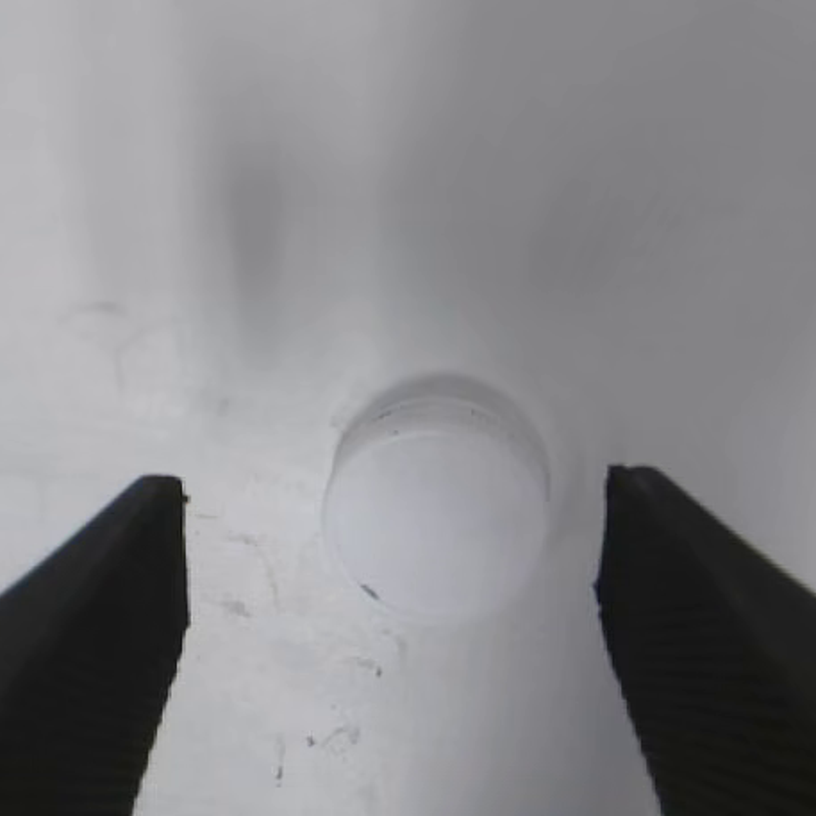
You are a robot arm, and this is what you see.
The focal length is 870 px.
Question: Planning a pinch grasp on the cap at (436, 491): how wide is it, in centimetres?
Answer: 3.9cm

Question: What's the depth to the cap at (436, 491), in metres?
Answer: 0.156m

